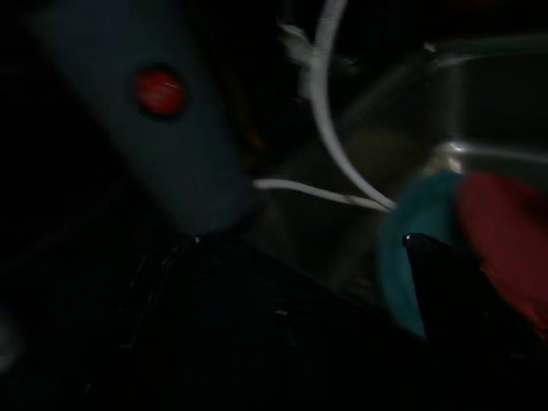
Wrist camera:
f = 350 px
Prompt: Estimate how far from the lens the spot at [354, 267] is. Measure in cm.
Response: 43.5

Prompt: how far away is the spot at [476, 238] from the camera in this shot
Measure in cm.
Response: 37.7

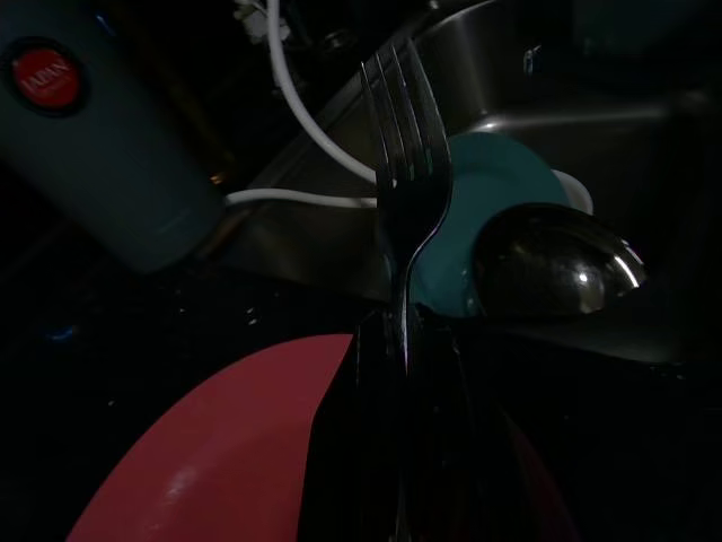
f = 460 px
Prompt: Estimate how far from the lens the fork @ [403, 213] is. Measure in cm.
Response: 11.9

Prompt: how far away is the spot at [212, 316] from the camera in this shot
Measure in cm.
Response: 33.1

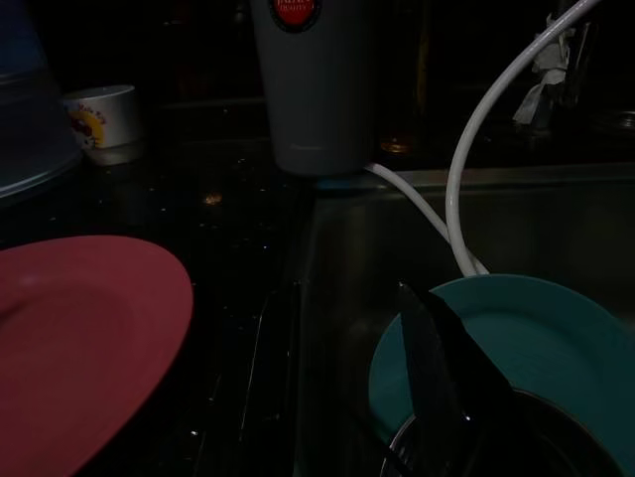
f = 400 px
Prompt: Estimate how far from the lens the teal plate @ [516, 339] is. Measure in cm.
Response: 30.2

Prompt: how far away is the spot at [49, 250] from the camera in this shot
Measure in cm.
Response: 28.8

